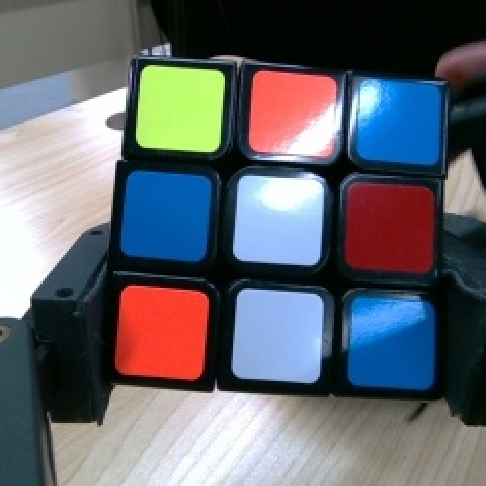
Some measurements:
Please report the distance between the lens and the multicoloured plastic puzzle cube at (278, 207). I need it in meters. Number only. 0.085
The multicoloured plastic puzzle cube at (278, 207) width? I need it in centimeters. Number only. 6.3
